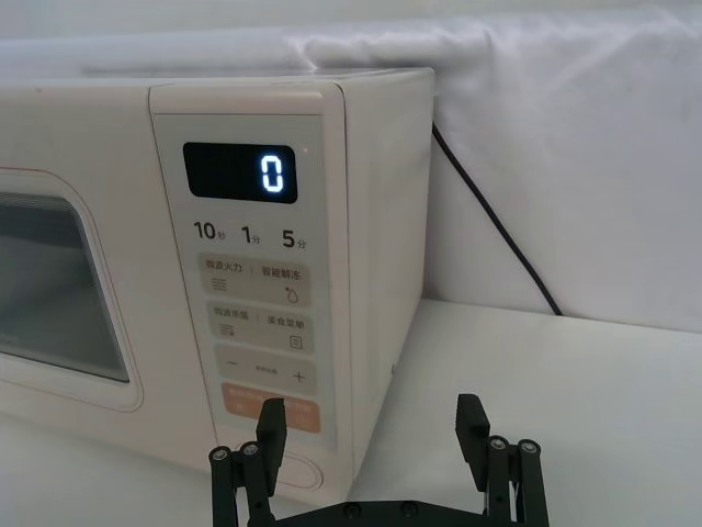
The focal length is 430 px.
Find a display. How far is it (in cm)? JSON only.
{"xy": [249, 172], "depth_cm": 18.0}
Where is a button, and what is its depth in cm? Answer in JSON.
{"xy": [289, 373], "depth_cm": 22.2}
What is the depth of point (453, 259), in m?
0.496
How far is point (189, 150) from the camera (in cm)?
18.4
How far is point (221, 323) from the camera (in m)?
0.222
